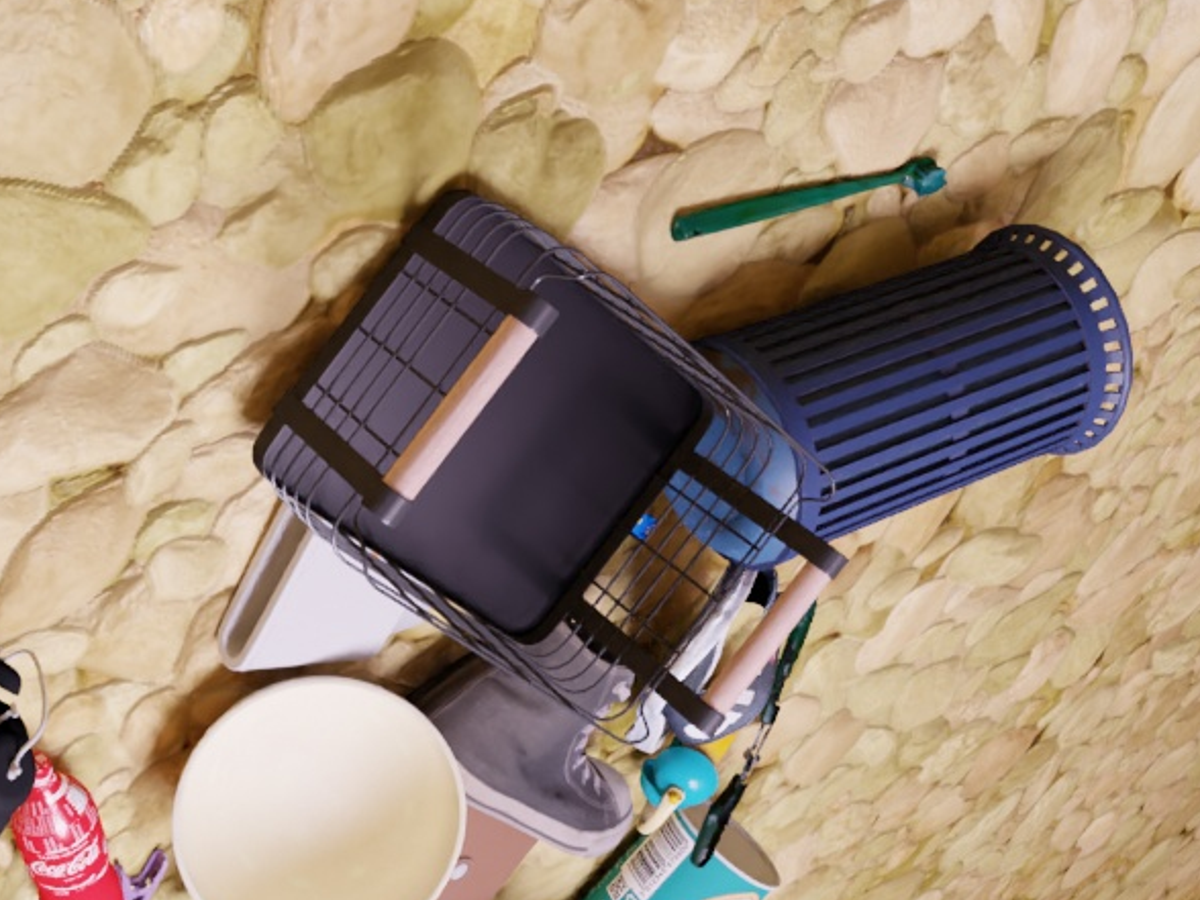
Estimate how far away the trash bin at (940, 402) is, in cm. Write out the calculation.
Edge pixels: (774, 423), (1117, 296)
True size across the line of sight ≈ 20.3 cm
Apparent size = √((1117 - 774)² + (423 - 296)²) = 366 px
Focal length ≈ 1870 px
Depth = focal length · true size / apparent size = 1870 · 20.3 / 366 = 103.7 cm
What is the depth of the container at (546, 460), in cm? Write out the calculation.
Edge pixels: (347, 314), (778, 644)
True size across the line of sight ≈ 24.7 cm
Apparent size = √((778 - 347)² + (644 - 314)²) = 543 px
Depth = focal length · true size / apparent size = 1870 · 24.7 / 543 = 85.1 cm
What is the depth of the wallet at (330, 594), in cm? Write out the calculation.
Edge pixels: (279, 505), (418, 625)
True size across the line of sight ≈ 9.3 cm
Apparent size = √((418 - 279)² + (625 - 505)²) = 184 px
Depth = focal length · true size / apparent size = 1870 · 9.3 / 184 = 94.5 cm
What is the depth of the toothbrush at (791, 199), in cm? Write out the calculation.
Edge pixels: (668, 234), (944, 171)
True size across the line of sight ≈ 14.9 cm
Apparent size = √((944 - 668)² + (234 - 171)²) = 283 px
Depth = focal length · true size / apparent size = 1870 · 14.9 / 283 = 98.5 cm
